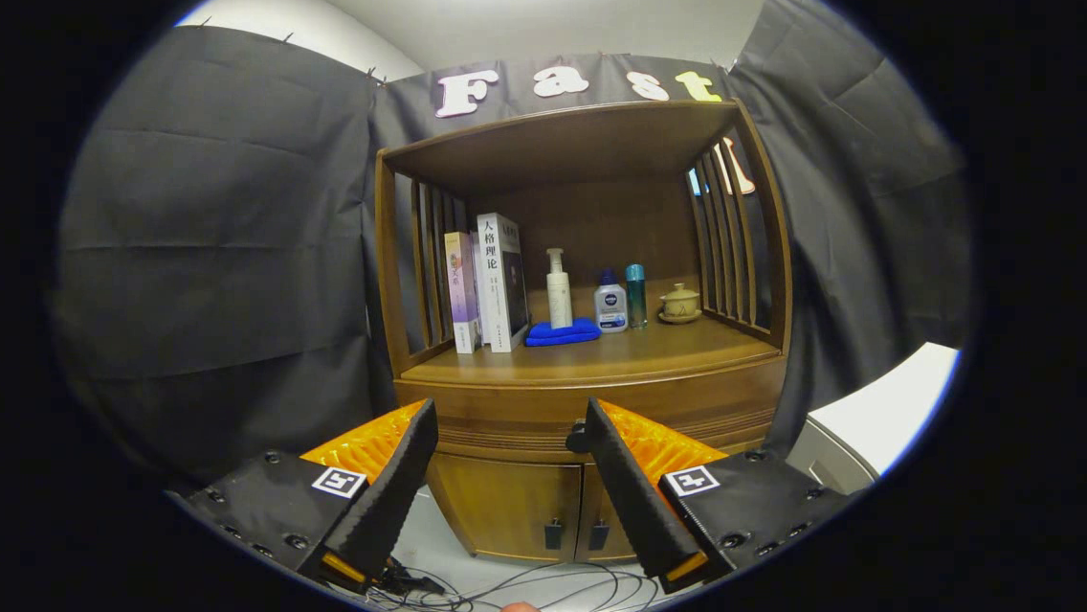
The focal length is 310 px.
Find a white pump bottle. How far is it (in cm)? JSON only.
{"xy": [559, 280], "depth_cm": 61.0}
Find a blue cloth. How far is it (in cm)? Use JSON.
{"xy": [580, 332], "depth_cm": 54.8}
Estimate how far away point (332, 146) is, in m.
0.928
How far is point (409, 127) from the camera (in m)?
1.148
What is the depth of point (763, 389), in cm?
28.6
